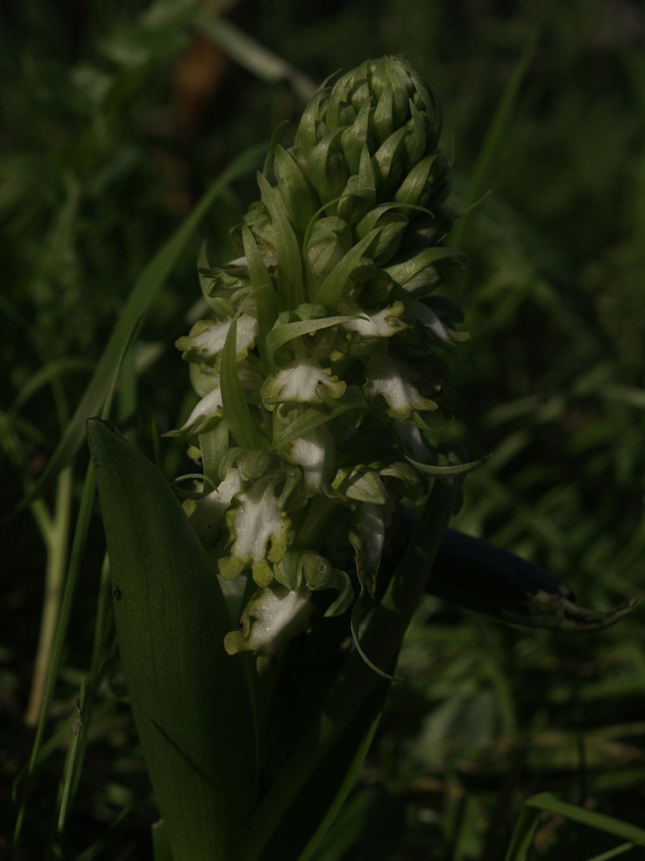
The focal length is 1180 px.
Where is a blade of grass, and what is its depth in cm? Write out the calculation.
Pixel: (61, 638)
Opposite edges: (16, 845), (92, 470)
Span in the image = √((92 − 16)² + (845 − 470)²) = 383 px
Real span ≈ 7.9 cm
Distance from the camera = focal length × real span / span in the image = 1180 × 7.9 / 383 = 24.3 cm
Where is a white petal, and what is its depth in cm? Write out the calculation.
Pixel: (395, 386)
Opposite edges: (370, 359), (418, 409)
Span in the image = √((418 − 370)² + (409 − 359)²) = 69 px
Real span ≈ 1.3 cm
Distance from the camera = focal length × real span / span in the image = 1180 × 1.3 / 69 = 22.2 cm
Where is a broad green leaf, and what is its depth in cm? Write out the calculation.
Pixel: (131, 322)
Opposite edges: (23, 505), (258, 146)
Span in the image = √((258 − 23)² + (505 − 146)²) = 429 px
Real span ≈ 10.8 cm
Distance from the camera = focal length × real span / span in the image = 1180 × 10.8 / 429 = 29.7 cm
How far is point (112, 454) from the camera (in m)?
0.213
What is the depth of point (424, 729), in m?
0.368
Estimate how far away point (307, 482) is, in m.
0.224
